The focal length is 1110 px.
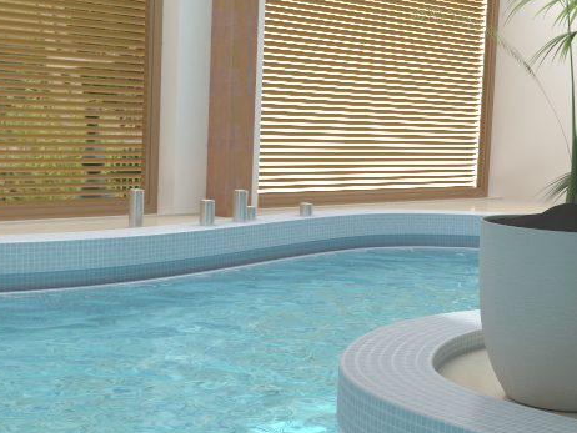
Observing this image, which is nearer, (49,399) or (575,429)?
(575,429)

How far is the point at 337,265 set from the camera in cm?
913

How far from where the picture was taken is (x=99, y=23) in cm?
979

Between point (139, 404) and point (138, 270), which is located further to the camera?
point (138, 270)

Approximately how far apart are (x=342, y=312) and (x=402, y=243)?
371cm

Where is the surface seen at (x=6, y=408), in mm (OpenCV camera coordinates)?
(-1138, 781, 4569)

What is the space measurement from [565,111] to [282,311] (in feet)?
24.0

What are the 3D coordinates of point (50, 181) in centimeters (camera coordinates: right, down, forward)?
(-412, -60, 1961)

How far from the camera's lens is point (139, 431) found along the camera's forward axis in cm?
431

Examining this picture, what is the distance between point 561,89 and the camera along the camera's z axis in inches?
520

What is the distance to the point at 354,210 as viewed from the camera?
10473 mm

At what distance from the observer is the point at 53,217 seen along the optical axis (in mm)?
9369

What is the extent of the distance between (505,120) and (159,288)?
7319 millimetres

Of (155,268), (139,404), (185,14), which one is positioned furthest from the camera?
(185,14)

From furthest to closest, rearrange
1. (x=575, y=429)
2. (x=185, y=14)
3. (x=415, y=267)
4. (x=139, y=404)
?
(x=185, y=14)
(x=415, y=267)
(x=139, y=404)
(x=575, y=429)

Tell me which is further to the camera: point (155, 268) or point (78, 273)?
point (155, 268)

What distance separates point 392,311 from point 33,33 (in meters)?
4.15

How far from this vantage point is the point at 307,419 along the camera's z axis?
4.54 metres

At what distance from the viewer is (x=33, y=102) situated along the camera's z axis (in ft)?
31.0

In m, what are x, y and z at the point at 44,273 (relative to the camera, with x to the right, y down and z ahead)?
(-1.61, 0.38, 7.44)

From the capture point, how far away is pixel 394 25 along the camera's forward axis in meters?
12.7

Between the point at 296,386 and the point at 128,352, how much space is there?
1.03 m

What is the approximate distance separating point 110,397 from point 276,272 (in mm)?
3867
